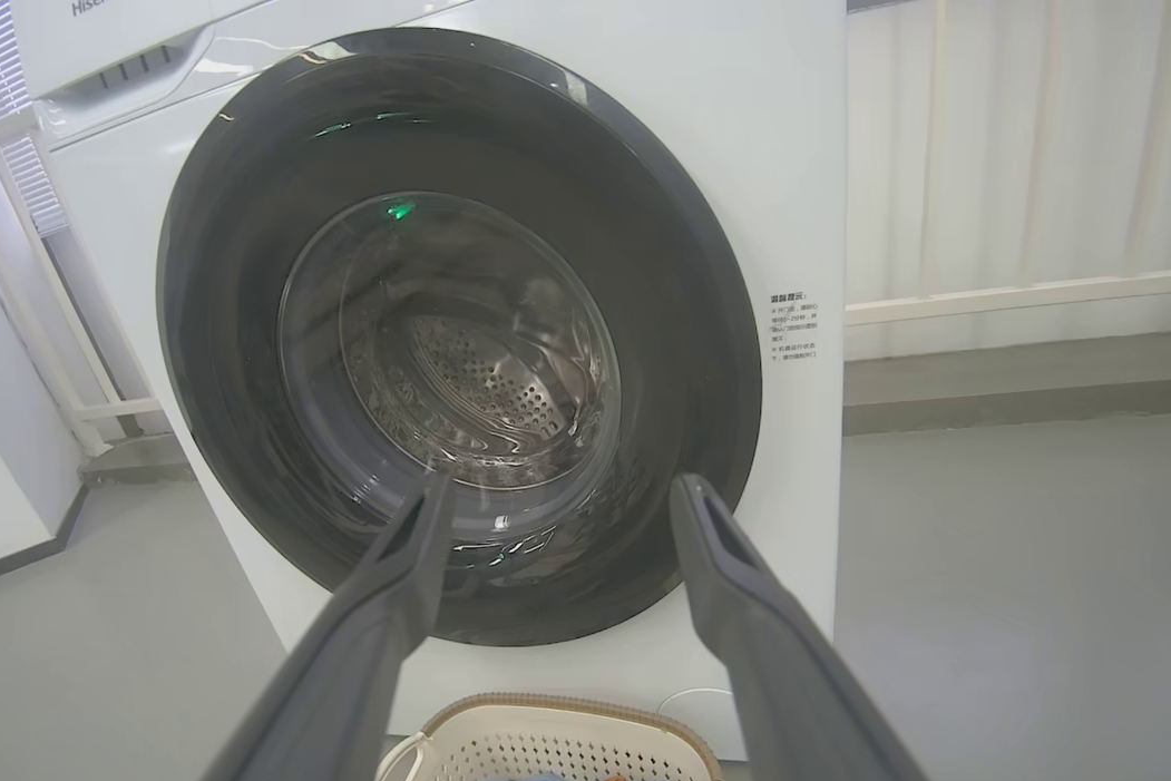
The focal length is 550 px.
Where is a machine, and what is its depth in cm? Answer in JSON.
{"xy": [455, 218], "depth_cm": 39.1}
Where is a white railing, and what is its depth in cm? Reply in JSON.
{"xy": [15, 126], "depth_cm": 120.6}
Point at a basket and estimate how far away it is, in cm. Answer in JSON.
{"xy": [505, 736], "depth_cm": 54.4}
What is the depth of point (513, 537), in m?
0.49
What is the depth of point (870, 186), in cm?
102.3
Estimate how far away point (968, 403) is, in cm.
104.4
